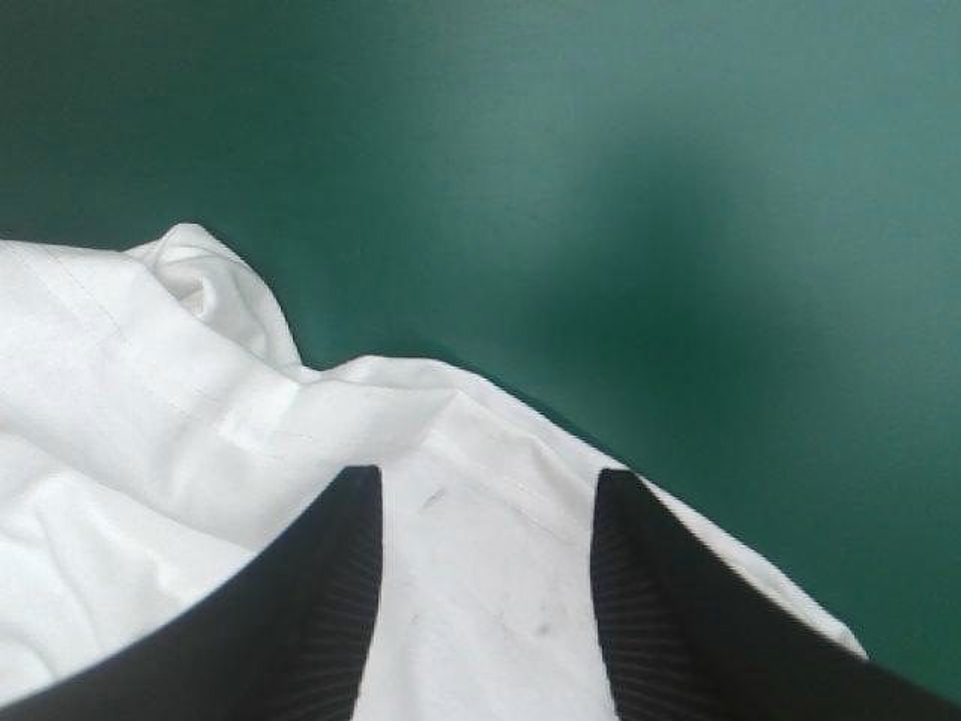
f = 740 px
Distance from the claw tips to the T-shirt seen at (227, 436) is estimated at 11.5cm.
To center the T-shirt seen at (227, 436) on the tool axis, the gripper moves 7.3cm left and 3.1cm down.
